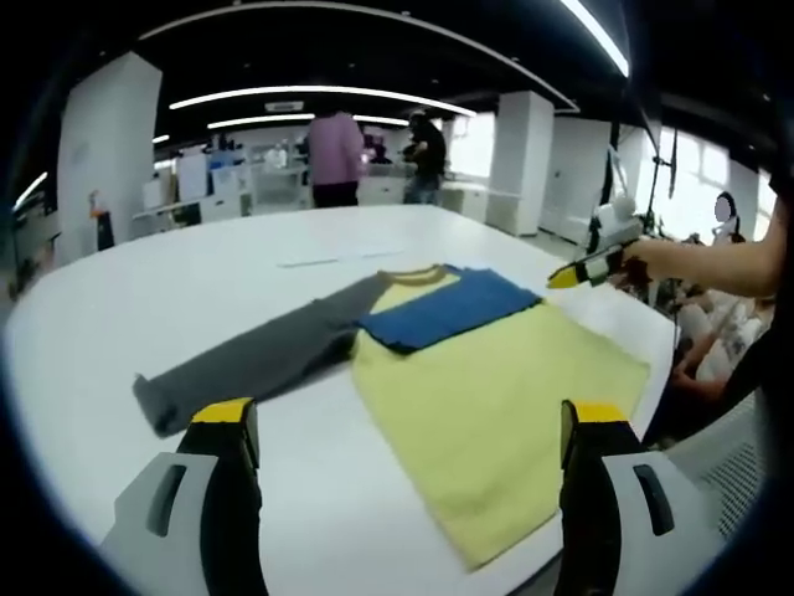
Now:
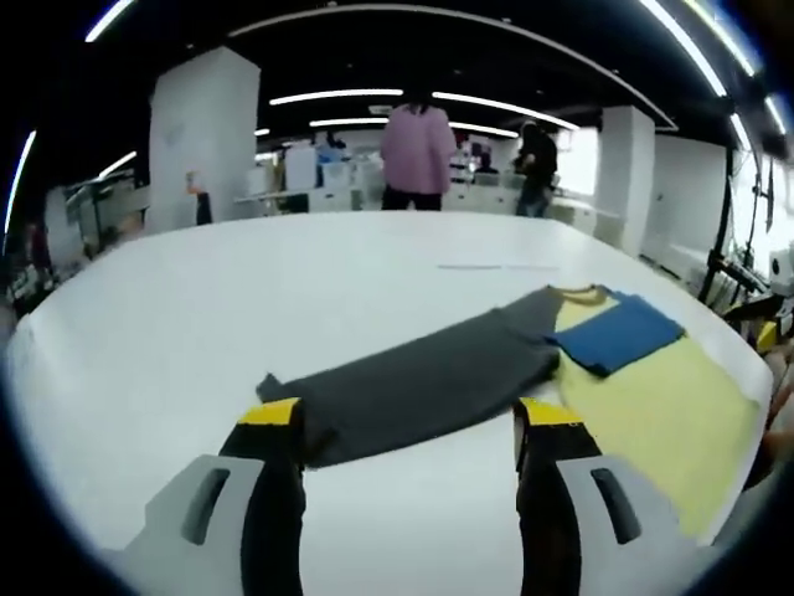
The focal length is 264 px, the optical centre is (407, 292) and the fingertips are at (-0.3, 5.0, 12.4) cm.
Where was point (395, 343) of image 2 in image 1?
[226, 339]
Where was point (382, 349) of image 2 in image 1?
[216, 345]
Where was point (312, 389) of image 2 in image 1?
[167, 382]
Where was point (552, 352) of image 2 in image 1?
[347, 333]
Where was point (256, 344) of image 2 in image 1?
[134, 354]
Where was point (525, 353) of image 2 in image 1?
[321, 337]
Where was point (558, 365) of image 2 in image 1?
[352, 345]
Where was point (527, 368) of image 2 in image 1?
[316, 350]
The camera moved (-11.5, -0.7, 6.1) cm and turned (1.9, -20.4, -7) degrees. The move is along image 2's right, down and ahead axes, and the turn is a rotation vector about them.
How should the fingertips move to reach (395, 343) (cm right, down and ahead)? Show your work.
Match in image 1: (226, 339)
Lens distortion: too large to triangulate
Depth by eye ≈ 27.7 cm
Right of the camera ≈ -1.3 cm
Down from the camera ≈ 5.5 cm
From the fingertips = (right, down, depth) - fingertips = (-1.3, 5.5, 27.7) - (-0.3, 5.0, 12.4) = (-1.0, 0.5, 15.3) cm
Would closing now pinch that exact spot? no
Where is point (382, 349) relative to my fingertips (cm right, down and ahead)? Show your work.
Match in image 1: (216, 345)
Lens distortion: too large to triangulate
Depth by eye ≈ 26.7 cm
Right of the camera = (x - centre x) * depth / focal length = (382 - 407) * 26.7 / 264 = -2.5 cm
Down from the camera = (y - centre y) * depth / focal length = (349 - 292) * 26.7 / 264 = 5.8 cm
From the fingertips = (right, down, depth) - fingertips = (-2.5, 5.8, 26.7) - (-0.3, 5.0, 12.4) = (-2.2, 0.8, 14.3) cm
Would closing now pinch that exact spot? no
